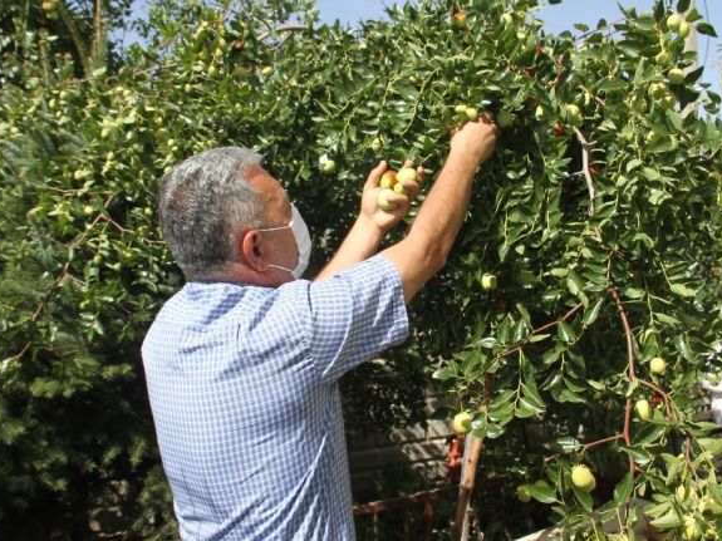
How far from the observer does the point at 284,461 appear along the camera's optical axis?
4.27ft

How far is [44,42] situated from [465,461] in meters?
2.95

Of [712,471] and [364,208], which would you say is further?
[364,208]

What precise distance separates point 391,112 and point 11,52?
3.85m

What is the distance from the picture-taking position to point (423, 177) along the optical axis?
63.4 inches

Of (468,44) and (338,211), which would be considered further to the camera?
(338,211)

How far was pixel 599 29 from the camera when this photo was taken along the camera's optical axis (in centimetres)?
155

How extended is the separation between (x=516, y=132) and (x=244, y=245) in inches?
27.7

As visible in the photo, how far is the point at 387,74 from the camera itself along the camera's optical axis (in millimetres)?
1807

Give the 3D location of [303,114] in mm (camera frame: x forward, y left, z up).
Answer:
(2033, 176, 476)

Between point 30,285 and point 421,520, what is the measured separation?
2267mm

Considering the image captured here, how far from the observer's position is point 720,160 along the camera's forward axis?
128 cm

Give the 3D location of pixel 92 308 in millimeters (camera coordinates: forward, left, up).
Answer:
(2162, 862, -121)

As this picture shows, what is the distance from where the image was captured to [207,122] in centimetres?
213

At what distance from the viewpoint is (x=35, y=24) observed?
4486 mm

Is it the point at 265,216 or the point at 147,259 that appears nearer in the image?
the point at 265,216

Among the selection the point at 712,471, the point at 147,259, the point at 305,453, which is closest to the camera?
the point at 712,471

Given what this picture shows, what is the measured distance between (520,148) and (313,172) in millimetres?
859

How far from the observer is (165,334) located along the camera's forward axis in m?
1.42

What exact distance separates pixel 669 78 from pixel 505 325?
0.62 m

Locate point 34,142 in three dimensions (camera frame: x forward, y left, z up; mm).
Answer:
(2460, 1188, 467)

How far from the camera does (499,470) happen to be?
11.2 feet

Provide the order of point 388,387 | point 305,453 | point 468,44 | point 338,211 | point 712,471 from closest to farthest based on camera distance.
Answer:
point 712,471
point 305,453
point 468,44
point 338,211
point 388,387
